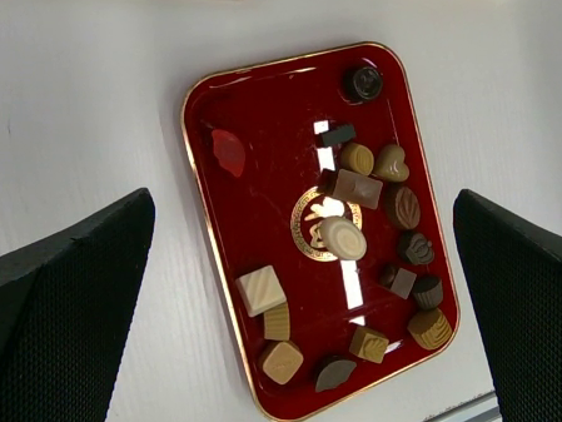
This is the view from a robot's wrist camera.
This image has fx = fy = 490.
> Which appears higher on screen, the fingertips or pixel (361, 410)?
The fingertips.
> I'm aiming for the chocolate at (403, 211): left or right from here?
Right.
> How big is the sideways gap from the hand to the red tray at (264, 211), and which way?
Left 0.030 m.
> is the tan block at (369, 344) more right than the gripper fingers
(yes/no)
Yes.
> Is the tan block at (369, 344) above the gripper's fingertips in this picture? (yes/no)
No.
